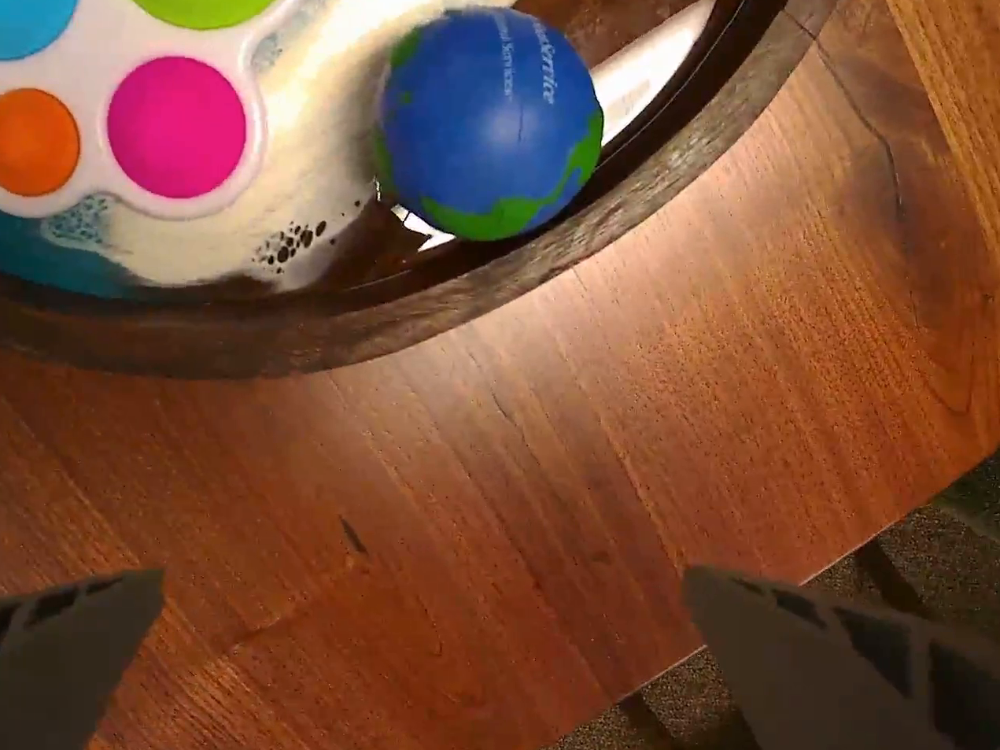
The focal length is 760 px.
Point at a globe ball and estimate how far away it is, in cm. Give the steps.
Position in the image: (488, 123)
Edge pixels: (483, 240), (498, 9)
Apparent size = √((498 - 483)² + (240 - 9)²) = 231 px
True size ≈ 6.0 cm
Distance from the camera = focal length × true size / apparent size = 760 × 6.0 / 231 = 19.7 cm
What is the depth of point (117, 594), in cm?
9.9
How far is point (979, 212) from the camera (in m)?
0.286
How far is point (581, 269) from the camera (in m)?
0.277
